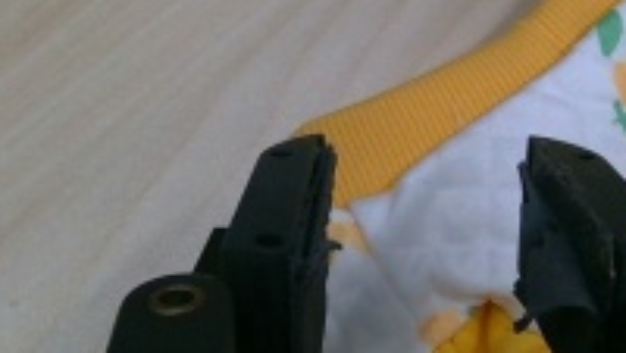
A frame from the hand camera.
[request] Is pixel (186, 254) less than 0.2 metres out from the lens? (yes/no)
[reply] Yes.
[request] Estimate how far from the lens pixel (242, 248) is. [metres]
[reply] 0.075 metres.
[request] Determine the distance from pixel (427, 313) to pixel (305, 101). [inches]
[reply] 2.5 inches.
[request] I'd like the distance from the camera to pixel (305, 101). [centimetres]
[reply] 16.9 centimetres.
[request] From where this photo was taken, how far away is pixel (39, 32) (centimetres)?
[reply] 17.9 centimetres.
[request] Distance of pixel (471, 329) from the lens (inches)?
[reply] 5.1 inches.
